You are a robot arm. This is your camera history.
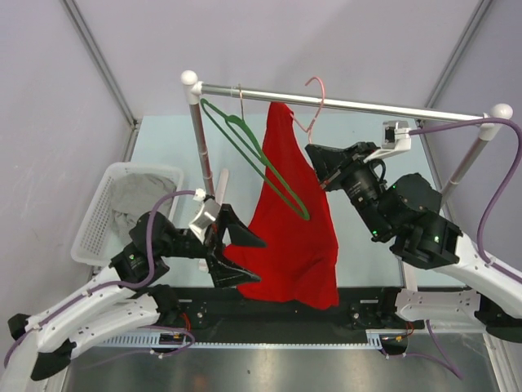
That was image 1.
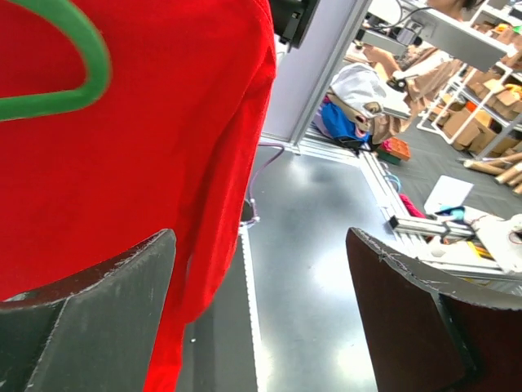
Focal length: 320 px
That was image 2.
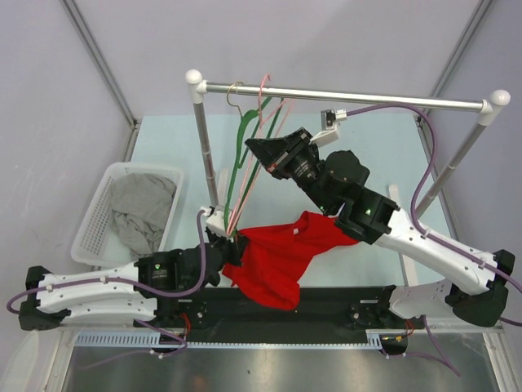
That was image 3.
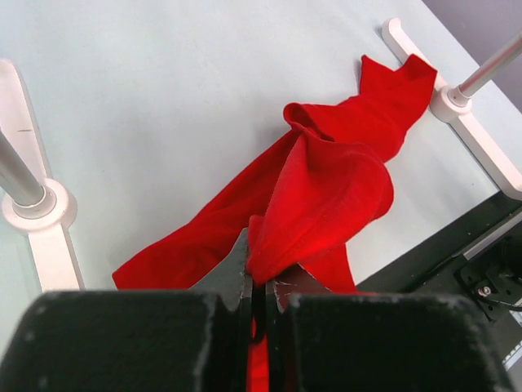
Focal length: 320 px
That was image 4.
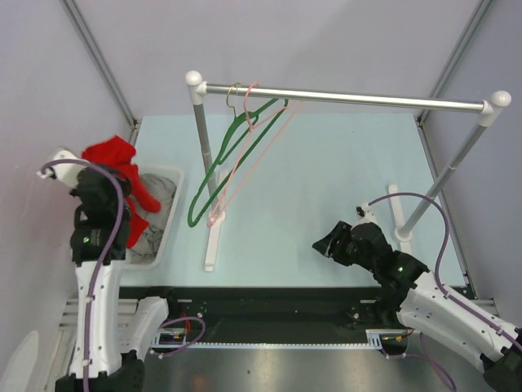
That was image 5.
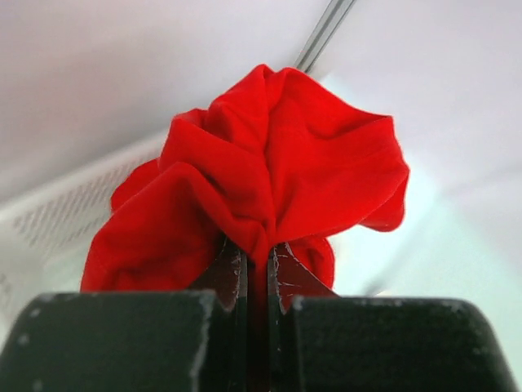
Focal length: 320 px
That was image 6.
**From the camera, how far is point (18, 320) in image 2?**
It's about 5.5 cm away.

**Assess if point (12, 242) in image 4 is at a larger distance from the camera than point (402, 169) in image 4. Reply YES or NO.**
NO.

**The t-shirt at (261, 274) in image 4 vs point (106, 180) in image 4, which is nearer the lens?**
The t-shirt at (261, 274) in image 4 is closer.

